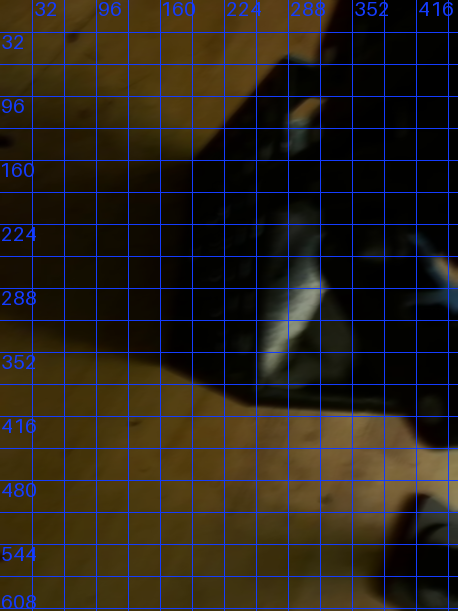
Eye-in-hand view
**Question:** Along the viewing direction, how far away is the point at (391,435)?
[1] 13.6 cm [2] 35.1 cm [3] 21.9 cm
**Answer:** 2

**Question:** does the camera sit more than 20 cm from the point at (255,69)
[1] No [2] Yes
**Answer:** 2

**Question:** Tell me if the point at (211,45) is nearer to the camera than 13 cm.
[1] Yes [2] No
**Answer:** 2

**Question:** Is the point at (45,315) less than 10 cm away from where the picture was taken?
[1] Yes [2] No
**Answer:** 2

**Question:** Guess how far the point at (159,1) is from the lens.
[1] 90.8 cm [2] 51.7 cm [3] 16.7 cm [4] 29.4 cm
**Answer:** 4

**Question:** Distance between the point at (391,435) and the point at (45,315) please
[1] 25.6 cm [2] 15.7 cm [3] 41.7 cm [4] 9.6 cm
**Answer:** 1

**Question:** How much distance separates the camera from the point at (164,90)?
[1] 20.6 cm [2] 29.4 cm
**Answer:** 2

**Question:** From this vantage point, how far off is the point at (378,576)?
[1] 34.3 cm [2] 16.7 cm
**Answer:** 1

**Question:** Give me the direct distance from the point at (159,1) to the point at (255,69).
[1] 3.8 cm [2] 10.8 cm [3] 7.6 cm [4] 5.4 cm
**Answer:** 3

